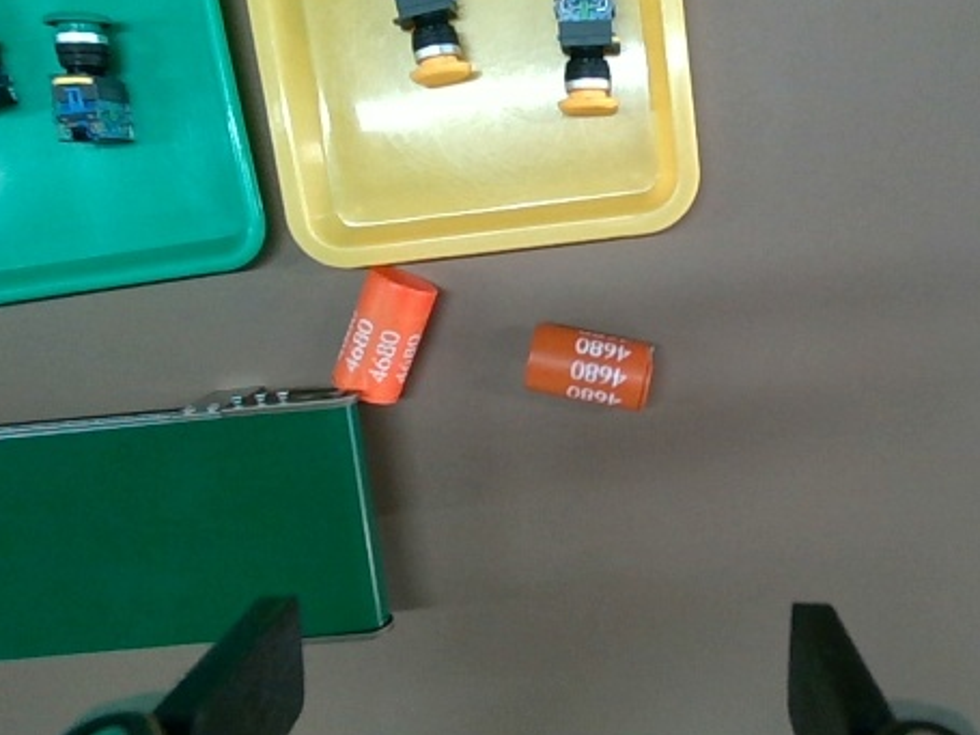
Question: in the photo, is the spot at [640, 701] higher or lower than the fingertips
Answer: lower

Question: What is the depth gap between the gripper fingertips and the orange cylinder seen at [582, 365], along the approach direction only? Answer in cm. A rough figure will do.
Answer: 38

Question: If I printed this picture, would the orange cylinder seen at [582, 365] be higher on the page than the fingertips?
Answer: yes

